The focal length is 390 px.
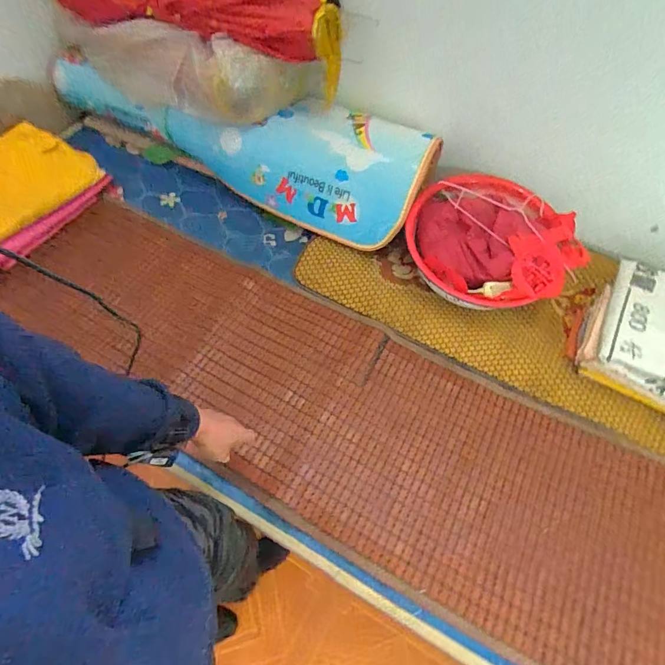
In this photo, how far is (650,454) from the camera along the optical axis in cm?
81.2

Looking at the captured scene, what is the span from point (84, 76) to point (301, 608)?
5.557 ft

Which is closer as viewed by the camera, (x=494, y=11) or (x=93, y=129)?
(x=494, y=11)

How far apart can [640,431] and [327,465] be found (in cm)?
66.6

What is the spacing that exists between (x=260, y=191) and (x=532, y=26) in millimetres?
746

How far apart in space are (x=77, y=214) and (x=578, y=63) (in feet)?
4.502

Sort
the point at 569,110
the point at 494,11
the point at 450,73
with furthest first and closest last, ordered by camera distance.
1. the point at 569,110
2. the point at 450,73
3. the point at 494,11

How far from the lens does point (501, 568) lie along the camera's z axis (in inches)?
28.60

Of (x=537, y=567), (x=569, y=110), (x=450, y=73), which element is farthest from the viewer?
(x=569, y=110)

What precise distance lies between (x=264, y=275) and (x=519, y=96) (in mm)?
826

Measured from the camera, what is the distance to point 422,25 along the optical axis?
0.810m

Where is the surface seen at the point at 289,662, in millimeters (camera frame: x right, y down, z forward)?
(-129, 983, 1172)

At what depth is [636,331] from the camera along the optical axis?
2.664 ft

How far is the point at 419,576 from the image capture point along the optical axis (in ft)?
2.350

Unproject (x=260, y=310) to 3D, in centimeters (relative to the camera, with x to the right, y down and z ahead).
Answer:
(-18.5, -5.7, 101.6)

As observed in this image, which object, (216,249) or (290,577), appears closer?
(216,249)

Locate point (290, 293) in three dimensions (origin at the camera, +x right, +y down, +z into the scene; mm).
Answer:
(-108, -102, 1028)

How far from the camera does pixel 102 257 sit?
1.068 m

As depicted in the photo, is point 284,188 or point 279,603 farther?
point 279,603

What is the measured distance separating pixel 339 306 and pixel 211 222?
478mm

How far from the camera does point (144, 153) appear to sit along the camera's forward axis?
124.7cm

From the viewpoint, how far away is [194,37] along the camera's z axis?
2.938 feet

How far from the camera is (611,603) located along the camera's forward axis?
2.293 feet
